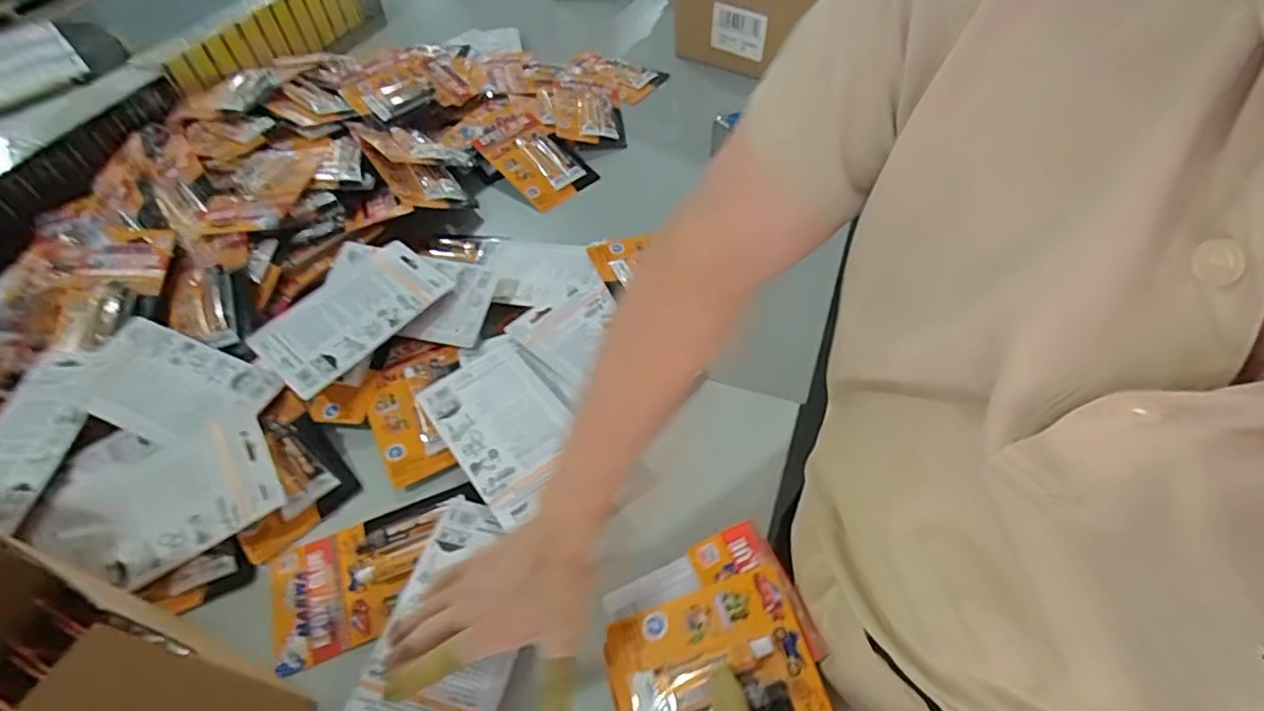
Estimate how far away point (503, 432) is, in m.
0.575
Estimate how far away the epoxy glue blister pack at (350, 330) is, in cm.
65.8
